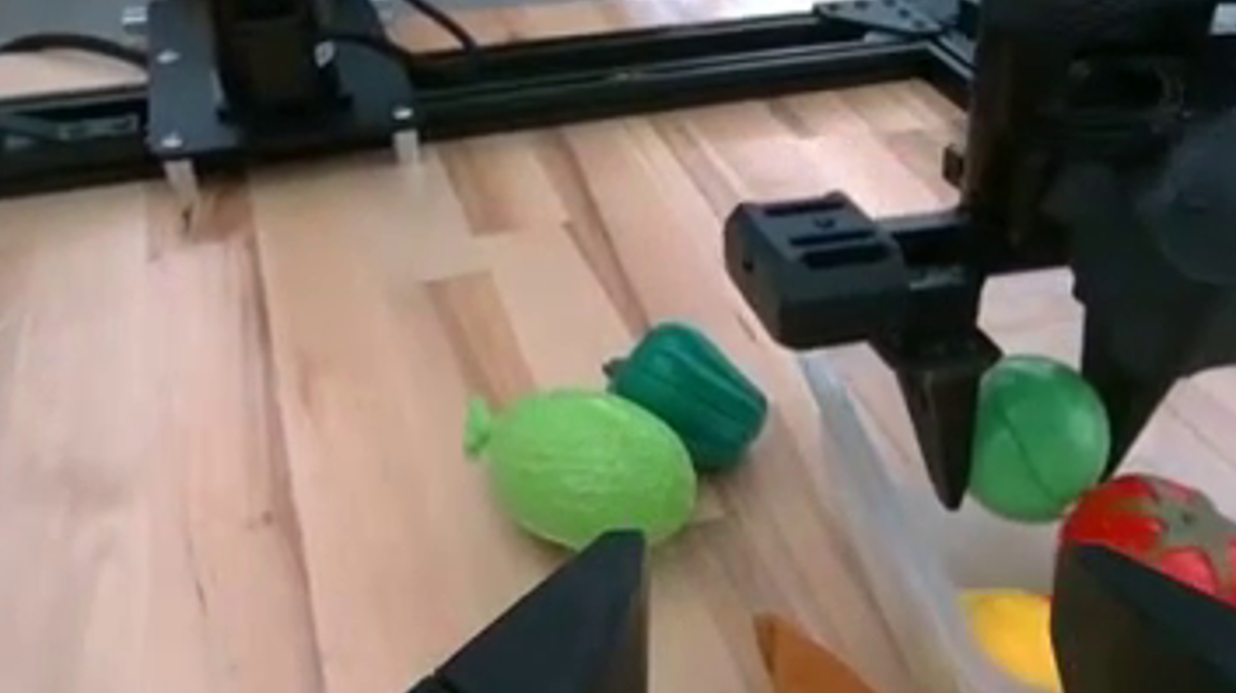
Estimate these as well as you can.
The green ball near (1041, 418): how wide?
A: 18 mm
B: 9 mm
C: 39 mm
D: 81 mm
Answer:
C
